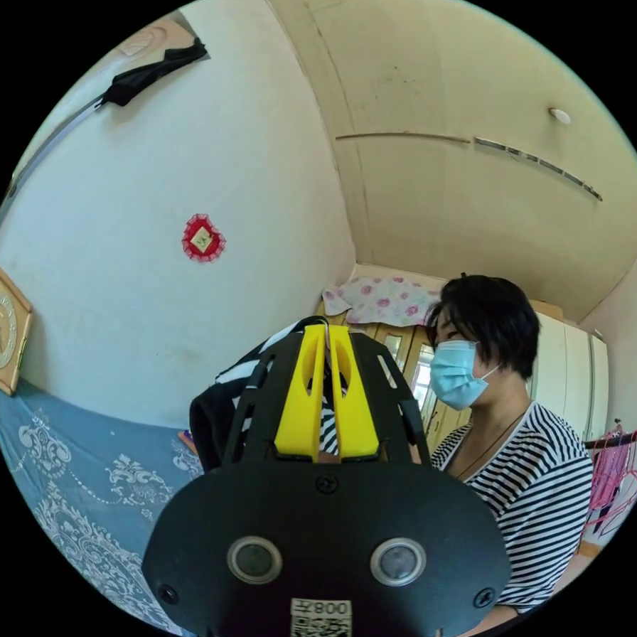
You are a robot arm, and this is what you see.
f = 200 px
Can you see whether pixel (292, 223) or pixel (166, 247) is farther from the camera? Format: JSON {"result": "pixel (292, 223)"}
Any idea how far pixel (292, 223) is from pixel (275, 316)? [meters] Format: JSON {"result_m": 1.30}
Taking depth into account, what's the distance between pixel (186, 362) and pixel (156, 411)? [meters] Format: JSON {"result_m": 0.59}
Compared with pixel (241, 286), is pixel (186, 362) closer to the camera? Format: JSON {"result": true}
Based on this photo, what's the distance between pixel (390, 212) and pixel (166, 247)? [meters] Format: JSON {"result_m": 3.29}
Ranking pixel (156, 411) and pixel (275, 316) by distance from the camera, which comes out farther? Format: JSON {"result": "pixel (275, 316)"}
